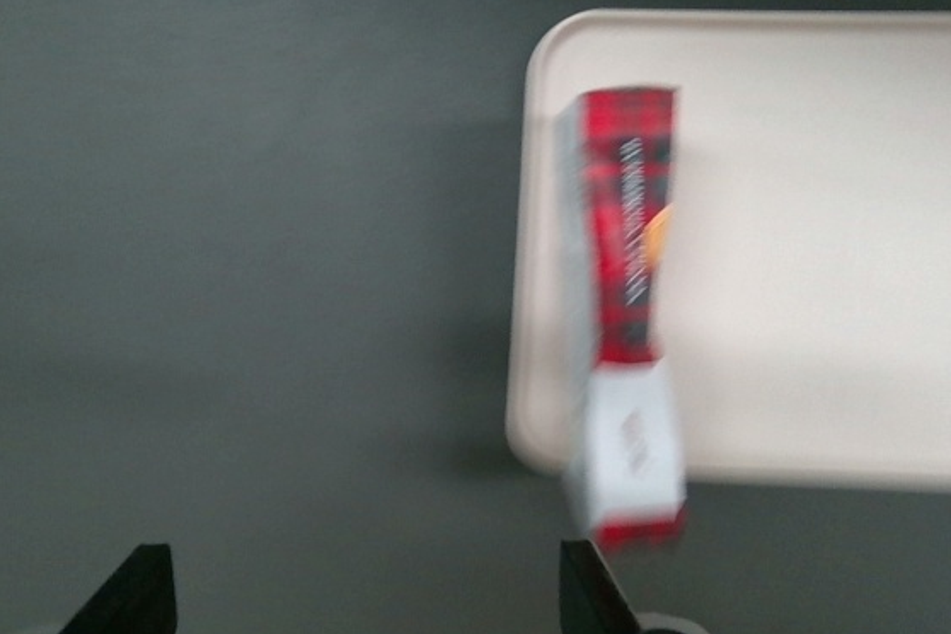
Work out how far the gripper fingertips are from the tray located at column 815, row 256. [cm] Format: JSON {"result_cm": 35.5}
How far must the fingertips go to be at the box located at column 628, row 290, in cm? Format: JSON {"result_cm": 19.3}
